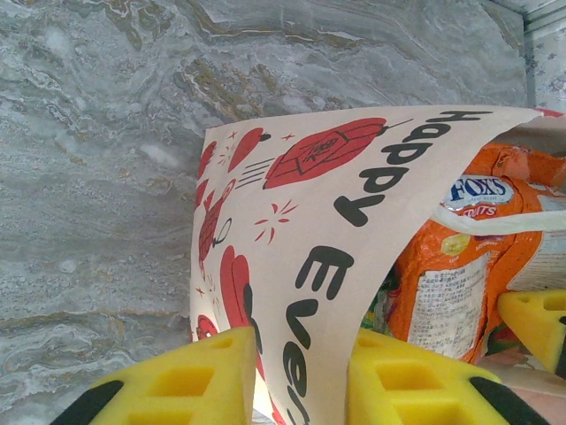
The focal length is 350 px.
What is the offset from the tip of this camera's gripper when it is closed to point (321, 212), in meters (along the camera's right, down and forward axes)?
(0.009, -0.035, 0.008)

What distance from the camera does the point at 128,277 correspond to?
28.8 cm

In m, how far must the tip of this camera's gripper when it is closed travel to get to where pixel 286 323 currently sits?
0.005

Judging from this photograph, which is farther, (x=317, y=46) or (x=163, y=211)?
(x=317, y=46)

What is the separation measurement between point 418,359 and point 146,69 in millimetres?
311

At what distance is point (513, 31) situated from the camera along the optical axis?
2.033 feet

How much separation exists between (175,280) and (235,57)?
0.220m

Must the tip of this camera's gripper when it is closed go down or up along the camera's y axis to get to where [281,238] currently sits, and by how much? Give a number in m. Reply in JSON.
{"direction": "up", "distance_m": 0.027}

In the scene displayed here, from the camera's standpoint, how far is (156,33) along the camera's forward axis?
0.301 metres

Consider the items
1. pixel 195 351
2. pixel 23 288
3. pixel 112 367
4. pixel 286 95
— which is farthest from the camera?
pixel 286 95

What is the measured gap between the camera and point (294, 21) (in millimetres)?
376

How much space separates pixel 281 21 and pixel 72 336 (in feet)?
1.164

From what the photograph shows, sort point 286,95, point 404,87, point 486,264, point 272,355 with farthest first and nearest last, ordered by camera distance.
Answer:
point 404,87
point 286,95
point 486,264
point 272,355

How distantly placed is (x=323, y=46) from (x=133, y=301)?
0.332 m

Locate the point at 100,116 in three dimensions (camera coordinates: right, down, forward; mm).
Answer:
(-151, -78, 278)

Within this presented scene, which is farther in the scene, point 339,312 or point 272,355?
point 272,355

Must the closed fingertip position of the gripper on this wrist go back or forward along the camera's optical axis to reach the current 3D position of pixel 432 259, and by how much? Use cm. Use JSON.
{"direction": "forward", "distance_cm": 5.9}

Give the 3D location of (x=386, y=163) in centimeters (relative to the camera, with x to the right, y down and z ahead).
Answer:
(2.8, -1.4, 9.6)

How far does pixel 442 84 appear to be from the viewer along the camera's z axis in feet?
1.674

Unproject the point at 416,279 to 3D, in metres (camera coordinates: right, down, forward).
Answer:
(0.057, 0.029, 0.154)

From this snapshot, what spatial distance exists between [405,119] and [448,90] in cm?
48.1

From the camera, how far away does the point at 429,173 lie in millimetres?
84

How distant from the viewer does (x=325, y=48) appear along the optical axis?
39.7cm

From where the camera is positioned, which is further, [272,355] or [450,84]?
[450,84]

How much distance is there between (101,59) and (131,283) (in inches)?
7.27

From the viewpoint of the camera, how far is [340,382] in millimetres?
75

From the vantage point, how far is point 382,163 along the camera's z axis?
9.8cm
